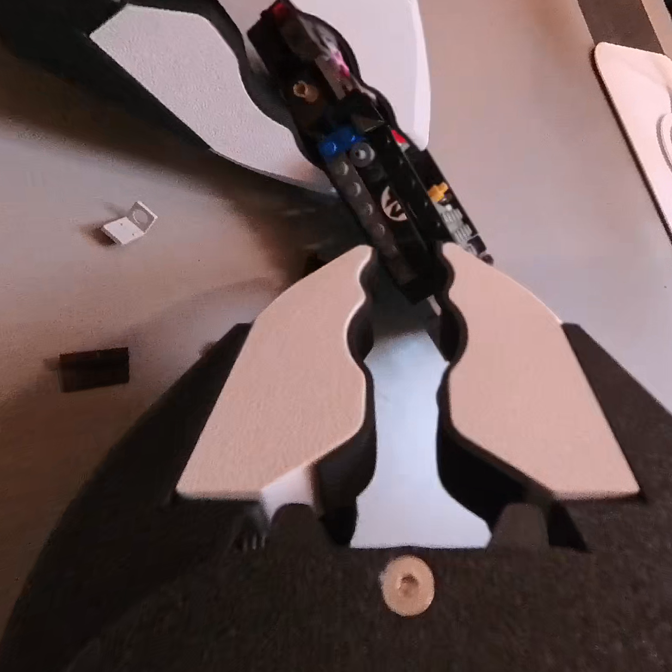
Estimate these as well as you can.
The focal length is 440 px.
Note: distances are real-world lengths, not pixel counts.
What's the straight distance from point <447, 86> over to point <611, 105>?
180mm

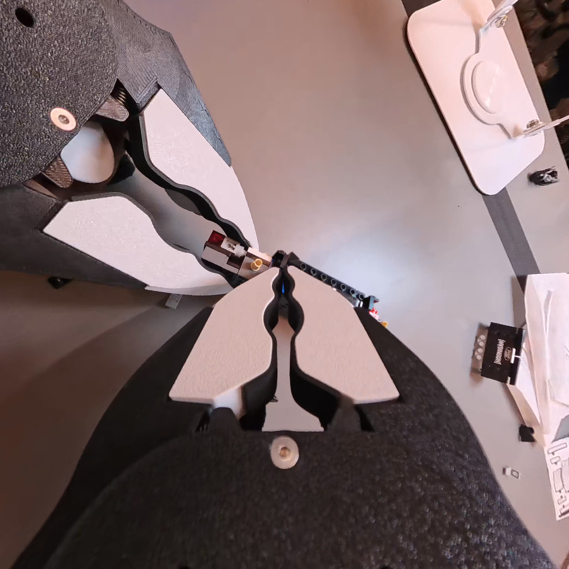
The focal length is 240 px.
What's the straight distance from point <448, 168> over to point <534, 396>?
302mm

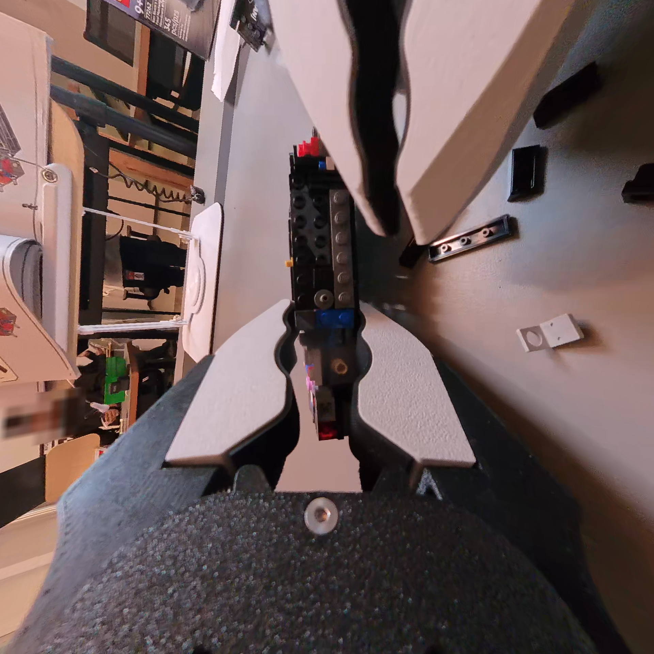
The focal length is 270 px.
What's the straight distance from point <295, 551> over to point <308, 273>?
92mm

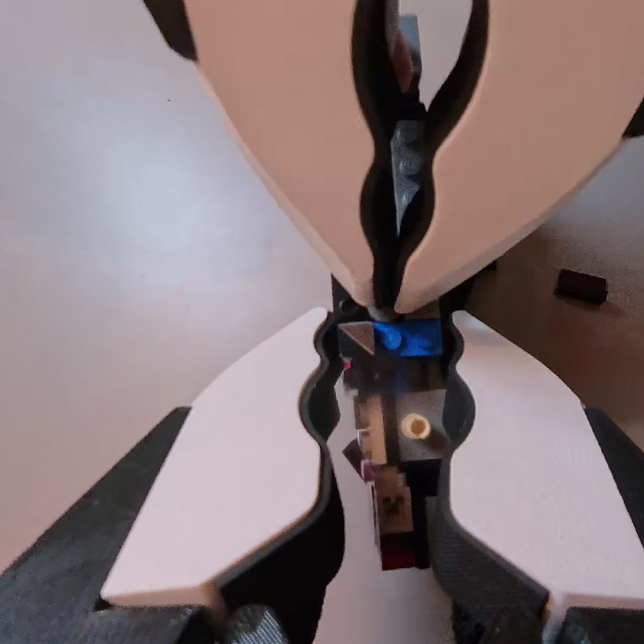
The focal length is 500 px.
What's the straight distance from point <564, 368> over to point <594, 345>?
13mm

